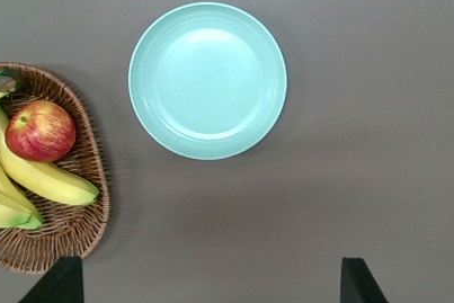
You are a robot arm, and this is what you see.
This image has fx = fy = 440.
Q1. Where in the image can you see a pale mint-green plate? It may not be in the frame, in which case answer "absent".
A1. (208, 79)

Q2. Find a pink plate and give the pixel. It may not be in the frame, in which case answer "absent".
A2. absent

